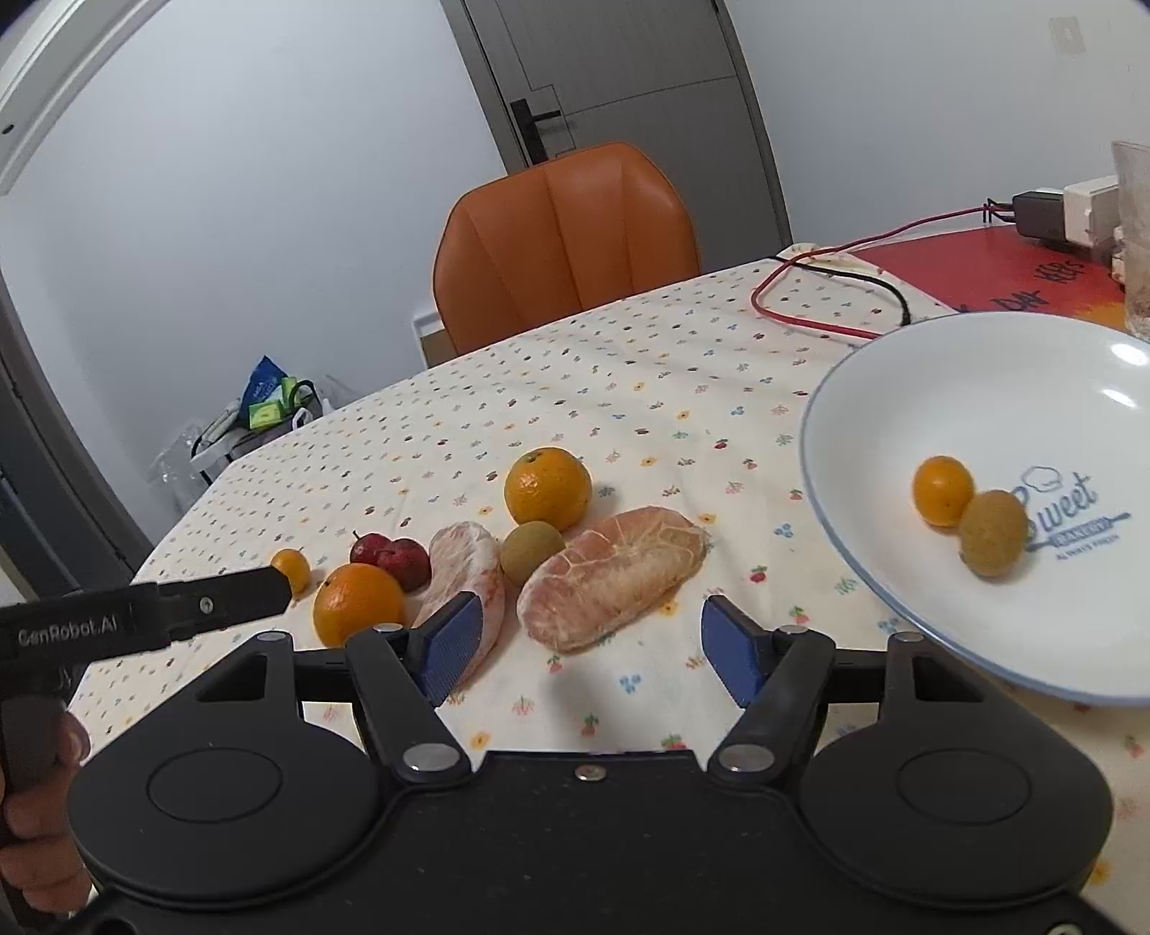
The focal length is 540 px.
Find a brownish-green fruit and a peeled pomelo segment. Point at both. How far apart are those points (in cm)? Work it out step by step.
Brownish-green fruit: at (537, 540), depth ~ 21.4 cm
Peeled pomelo segment: at (632, 557), depth ~ 19.5 cm
Offset in the image plane ~ 3.7 cm
Depth offset = 21.4 - 19.5 = 1.9 cm
Total distance = sqrt(offset in the image plane**2 + depth offset**2) = sqrt(3.7**2 + 1.9**2) = 4.2 cm
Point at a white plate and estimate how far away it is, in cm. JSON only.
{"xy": [1040, 403], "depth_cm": 18.0}
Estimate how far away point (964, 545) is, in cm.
14.1
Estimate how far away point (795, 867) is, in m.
0.039
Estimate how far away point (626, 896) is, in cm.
3.7
